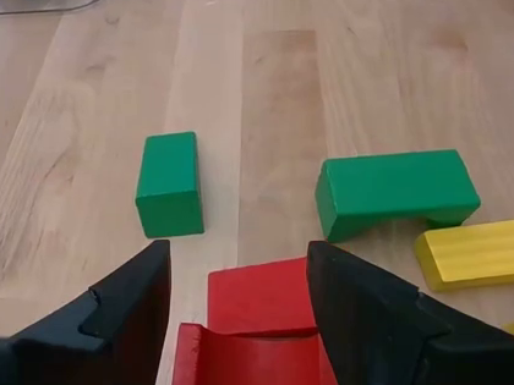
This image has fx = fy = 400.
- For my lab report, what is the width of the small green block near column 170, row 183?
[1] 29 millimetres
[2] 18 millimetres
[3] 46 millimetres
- [1]
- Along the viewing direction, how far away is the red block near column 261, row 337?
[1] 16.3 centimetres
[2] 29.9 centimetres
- [1]
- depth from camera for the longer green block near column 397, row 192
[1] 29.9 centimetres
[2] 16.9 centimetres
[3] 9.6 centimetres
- [2]
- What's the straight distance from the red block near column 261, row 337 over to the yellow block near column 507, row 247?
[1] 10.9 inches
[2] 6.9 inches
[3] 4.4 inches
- [3]
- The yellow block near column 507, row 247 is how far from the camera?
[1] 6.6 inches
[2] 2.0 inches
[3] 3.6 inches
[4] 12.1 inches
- [1]
